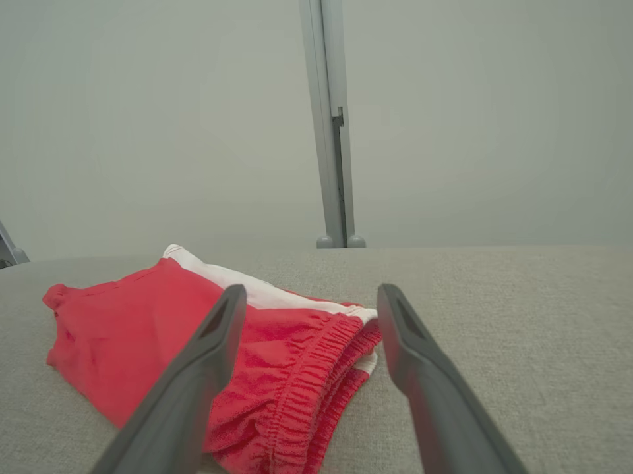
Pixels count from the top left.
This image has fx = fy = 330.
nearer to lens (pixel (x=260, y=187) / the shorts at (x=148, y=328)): The shorts at (x=148, y=328).
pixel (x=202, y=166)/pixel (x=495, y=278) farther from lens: Pixel (x=202, y=166).
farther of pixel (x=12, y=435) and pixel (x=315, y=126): Pixel (x=315, y=126).
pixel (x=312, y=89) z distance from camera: 62 cm.
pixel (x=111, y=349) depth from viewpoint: 22 cm.
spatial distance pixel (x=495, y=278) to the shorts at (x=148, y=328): 30 cm.
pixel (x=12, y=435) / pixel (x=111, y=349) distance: 8 cm.
